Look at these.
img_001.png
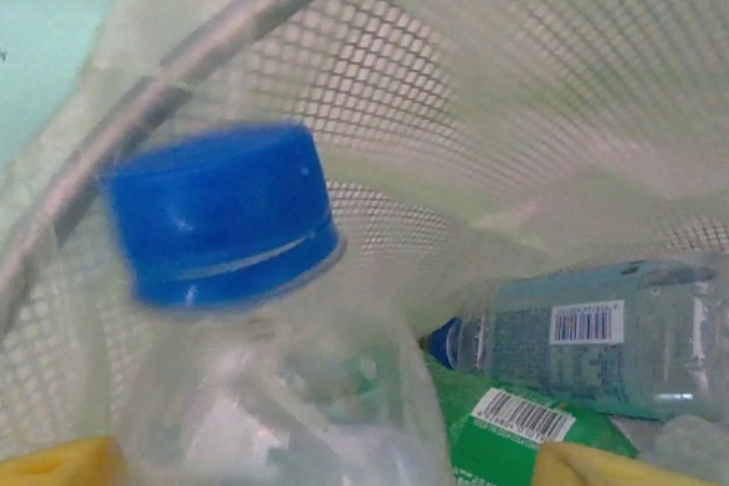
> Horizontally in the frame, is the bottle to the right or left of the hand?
Right
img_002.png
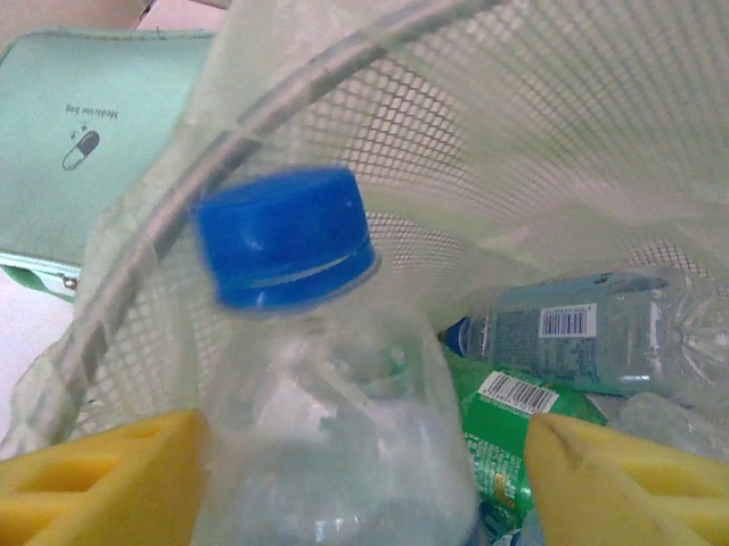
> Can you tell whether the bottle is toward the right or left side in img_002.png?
Right
